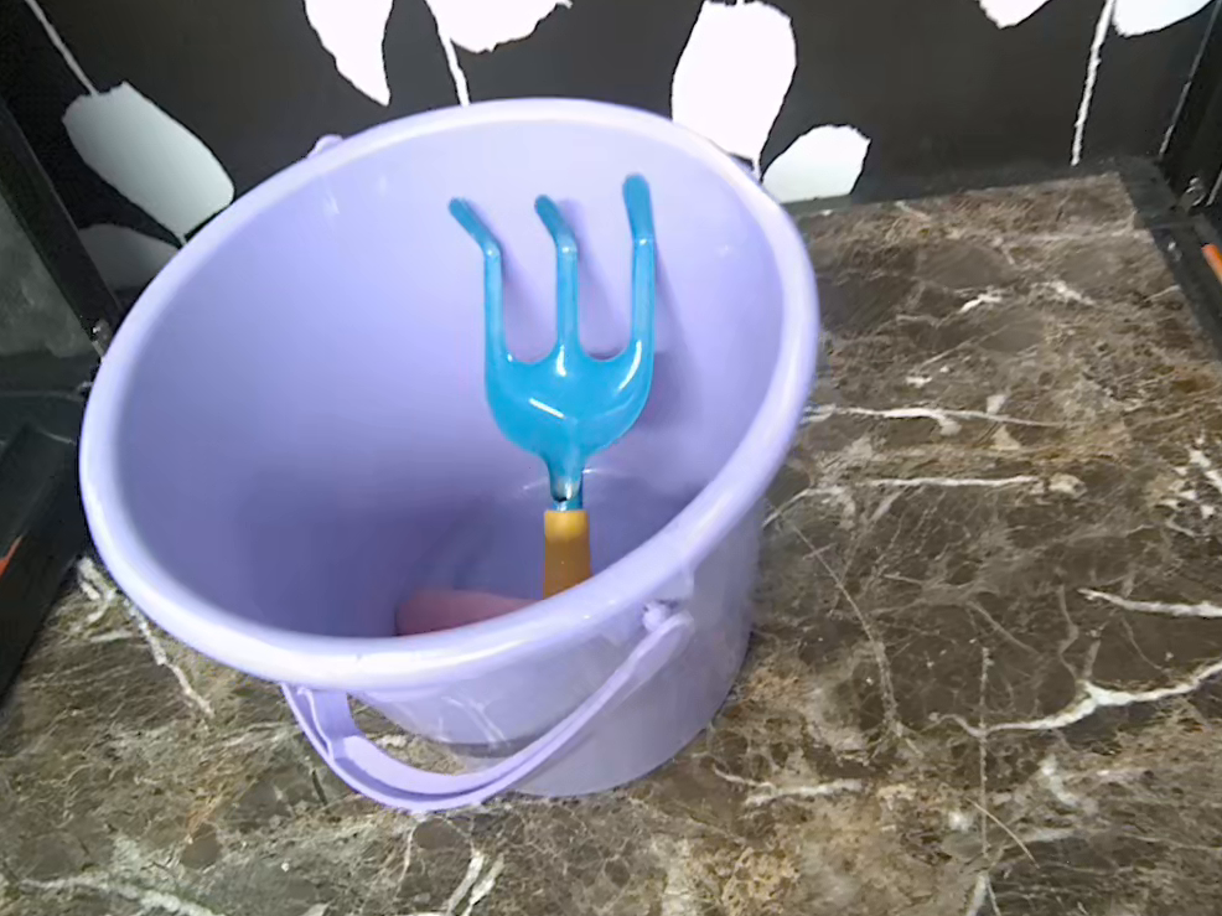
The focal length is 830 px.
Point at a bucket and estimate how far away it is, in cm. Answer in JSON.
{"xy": [264, 396], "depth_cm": 29.4}
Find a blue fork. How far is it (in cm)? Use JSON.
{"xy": [569, 358], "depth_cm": 32.4}
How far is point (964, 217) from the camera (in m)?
0.524
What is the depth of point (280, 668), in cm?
18.9
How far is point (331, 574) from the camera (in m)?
0.327
